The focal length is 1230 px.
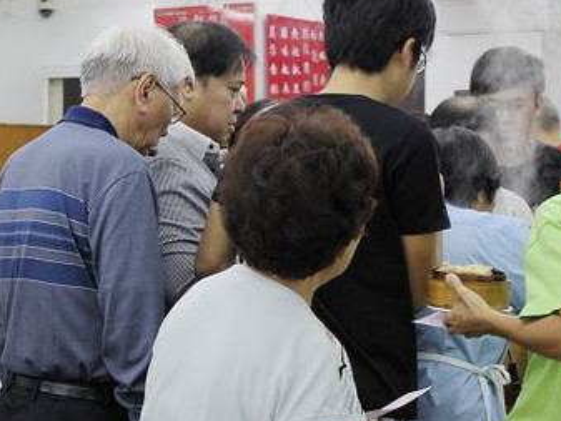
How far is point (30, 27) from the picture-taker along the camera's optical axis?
12.3 meters

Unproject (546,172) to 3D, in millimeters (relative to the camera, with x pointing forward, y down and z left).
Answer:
(3602, -113, -783)

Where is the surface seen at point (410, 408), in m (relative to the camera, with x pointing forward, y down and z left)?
(2.02, 0.33, -0.21)

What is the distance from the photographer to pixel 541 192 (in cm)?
359

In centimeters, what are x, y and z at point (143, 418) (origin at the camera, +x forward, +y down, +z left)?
(157, 26, 17)

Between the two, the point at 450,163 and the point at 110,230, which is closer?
the point at 110,230

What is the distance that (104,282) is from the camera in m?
2.04

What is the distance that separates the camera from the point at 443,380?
93.3 inches

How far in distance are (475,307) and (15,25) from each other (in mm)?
10827

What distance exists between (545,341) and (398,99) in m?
0.48

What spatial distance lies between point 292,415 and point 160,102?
3.07 feet

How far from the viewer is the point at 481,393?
2381 mm

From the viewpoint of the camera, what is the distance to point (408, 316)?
79.0 inches

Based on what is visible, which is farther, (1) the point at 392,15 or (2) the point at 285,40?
(2) the point at 285,40

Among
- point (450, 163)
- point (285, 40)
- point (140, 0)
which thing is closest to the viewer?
point (450, 163)

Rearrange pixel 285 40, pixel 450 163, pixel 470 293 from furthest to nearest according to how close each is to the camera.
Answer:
1. pixel 285 40
2. pixel 450 163
3. pixel 470 293

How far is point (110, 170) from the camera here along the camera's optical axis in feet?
6.79

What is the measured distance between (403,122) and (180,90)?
50 centimetres

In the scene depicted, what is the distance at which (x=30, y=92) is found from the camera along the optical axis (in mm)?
12397

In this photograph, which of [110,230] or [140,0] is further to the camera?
[140,0]

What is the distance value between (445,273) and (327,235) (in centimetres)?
57

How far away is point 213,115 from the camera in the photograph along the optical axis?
244cm

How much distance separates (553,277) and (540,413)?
247 millimetres
